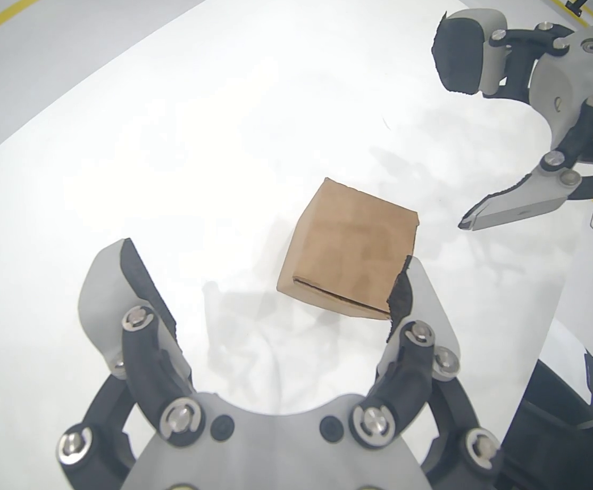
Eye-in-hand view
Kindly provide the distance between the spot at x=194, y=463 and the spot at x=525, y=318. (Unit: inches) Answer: 14.8 in.
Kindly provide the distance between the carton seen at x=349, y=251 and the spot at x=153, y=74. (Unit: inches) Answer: 11.8 in.
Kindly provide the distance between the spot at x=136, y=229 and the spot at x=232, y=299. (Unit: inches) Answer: 4.4 in.
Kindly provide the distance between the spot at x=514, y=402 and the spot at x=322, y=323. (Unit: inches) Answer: 9.0 in.
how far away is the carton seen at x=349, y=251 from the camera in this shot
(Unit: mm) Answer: 178 mm.
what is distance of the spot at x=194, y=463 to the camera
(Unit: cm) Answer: 4.9 cm.
